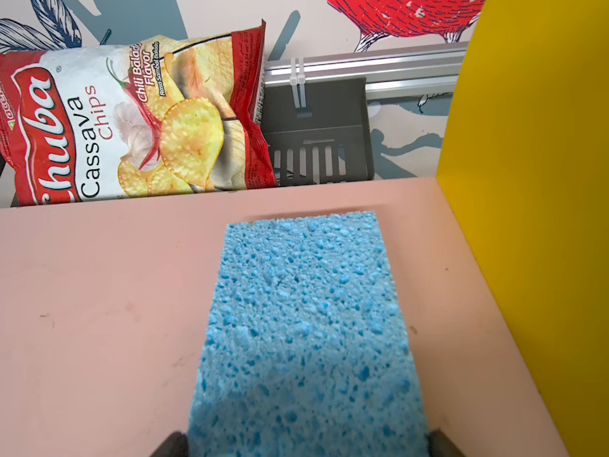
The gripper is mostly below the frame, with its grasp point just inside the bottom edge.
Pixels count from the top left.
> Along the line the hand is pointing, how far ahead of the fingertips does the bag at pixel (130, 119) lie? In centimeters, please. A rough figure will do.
Still 25 cm.
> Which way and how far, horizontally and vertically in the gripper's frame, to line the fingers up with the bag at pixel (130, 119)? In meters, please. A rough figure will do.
Move 0.15 m to the left and 0.07 m up.
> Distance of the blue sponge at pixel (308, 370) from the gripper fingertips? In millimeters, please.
It measures 21 mm.
